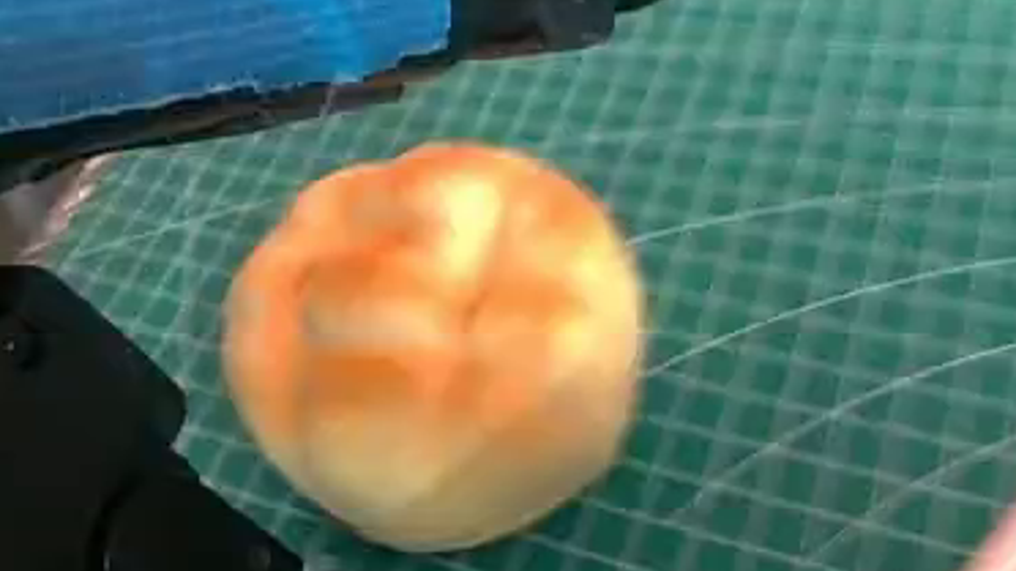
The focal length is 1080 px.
Input: How far is the round bread roll located at x=435, y=326 from where the picture was taken? Use a full sentence.
Output: Relative to the camera, the round bread roll located at x=435, y=326 sits at a depth of 18.0 centimeters.
Input: I need the width of the round bread roll located at x=435, y=326. Use a full sentence.
Output: The true width of the round bread roll located at x=435, y=326 is 7.6 centimeters.
